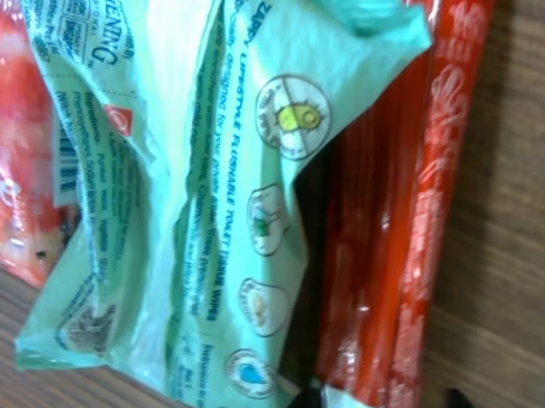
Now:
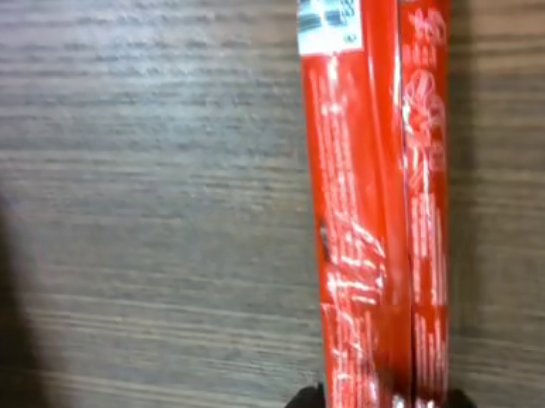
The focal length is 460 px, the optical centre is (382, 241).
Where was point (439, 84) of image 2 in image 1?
moved
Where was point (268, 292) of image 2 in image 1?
out of view
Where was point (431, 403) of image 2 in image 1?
moved
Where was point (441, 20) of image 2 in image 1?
moved
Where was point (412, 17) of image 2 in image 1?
moved
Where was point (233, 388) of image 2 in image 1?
out of view
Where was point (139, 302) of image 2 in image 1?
out of view
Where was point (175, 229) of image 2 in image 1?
out of view
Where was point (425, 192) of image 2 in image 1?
moved
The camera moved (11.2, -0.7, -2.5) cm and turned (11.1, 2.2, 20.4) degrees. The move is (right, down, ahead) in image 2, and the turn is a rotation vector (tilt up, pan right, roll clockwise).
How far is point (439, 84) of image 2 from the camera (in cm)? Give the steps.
Same point in image 1: it moved, so can't triangulate
Depth ≈ 8.1 cm
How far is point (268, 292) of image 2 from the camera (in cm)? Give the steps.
Same point in image 1: out of view, so can't triangulate
Depth ≈ 11.5 cm
